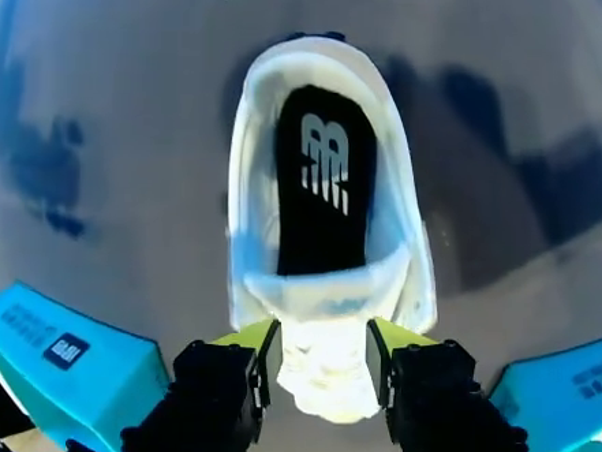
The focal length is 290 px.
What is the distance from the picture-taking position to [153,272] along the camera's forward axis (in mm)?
258

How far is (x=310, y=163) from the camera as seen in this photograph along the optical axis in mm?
168

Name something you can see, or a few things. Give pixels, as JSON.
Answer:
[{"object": "tongue", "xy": [324, 372]}]

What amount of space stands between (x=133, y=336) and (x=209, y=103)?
0.917ft

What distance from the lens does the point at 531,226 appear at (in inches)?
7.75

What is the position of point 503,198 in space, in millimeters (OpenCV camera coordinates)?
(165, -20, 195)

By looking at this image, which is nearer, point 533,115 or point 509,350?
point 533,115

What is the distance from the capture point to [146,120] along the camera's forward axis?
0.21 metres

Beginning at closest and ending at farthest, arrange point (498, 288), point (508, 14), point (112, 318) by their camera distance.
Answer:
point (508, 14)
point (498, 288)
point (112, 318)

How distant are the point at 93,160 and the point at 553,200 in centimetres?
44.5

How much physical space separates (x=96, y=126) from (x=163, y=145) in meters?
0.09

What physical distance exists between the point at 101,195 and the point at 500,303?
408mm

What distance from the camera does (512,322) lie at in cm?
22.7

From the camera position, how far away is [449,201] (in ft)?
0.66

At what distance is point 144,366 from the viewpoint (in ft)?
0.84

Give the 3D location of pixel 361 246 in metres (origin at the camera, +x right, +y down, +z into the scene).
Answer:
(0.037, 0.013, 0.177)

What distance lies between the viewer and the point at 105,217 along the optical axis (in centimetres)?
25.0

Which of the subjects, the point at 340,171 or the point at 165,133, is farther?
the point at 165,133
